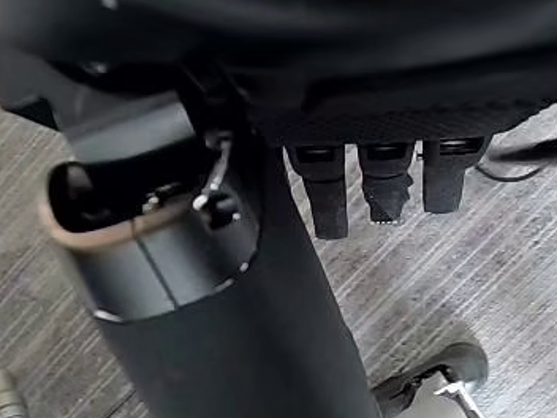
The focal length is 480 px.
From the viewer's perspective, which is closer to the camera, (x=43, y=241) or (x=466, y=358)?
(x=466, y=358)

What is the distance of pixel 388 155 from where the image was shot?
11.7 centimetres

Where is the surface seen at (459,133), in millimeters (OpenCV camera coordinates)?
(31, -13, 79)

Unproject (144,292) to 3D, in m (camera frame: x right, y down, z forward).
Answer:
(-0.018, 0.011, 0.065)

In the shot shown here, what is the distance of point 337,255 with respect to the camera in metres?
0.559

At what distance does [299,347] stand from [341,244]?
493mm

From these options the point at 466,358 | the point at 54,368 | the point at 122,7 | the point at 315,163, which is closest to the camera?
the point at 122,7

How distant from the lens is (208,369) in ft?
0.225

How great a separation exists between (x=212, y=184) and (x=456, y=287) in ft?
1.661

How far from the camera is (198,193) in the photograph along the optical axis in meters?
0.064

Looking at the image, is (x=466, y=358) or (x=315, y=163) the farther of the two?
(x=466, y=358)

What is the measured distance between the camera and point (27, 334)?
66.9 centimetres

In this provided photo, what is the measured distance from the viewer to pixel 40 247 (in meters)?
0.683

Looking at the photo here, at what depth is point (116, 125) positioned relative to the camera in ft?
0.212

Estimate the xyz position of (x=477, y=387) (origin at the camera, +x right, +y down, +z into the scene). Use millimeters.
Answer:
(217, 194, 485)

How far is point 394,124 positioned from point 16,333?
28.85 inches

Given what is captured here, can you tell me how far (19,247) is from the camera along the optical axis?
693 mm

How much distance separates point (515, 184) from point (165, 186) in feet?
1.731

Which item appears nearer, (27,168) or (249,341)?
(249,341)

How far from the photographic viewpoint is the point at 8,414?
0.635 m

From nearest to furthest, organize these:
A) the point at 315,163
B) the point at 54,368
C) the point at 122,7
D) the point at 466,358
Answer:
1. the point at 122,7
2. the point at 315,163
3. the point at 466,358
4. the point at 54,368

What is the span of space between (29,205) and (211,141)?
0.713 meters

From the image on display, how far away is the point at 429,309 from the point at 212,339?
497mm
